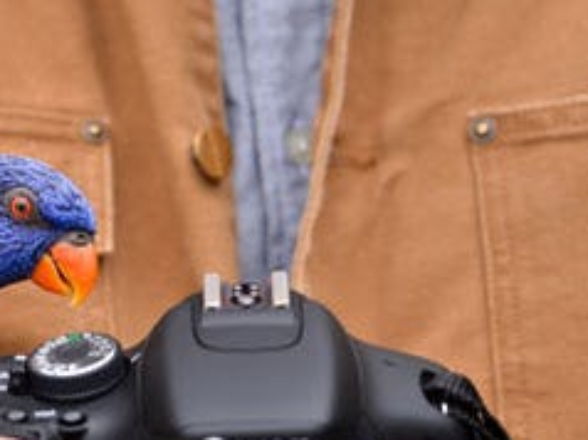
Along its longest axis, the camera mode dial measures 2.4 cm.
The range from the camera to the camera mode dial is 56.9 cm.
